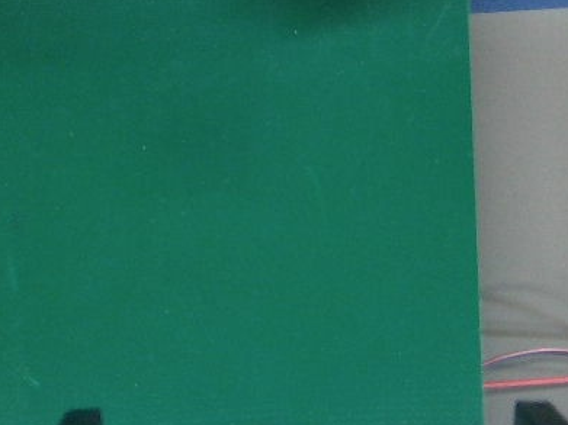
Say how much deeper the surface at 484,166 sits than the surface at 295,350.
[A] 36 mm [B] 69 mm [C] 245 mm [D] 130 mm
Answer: [B]
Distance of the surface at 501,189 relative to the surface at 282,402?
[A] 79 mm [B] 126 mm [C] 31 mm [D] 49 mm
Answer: [B]
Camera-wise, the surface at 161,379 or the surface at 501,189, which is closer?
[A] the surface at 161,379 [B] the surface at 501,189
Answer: [A]
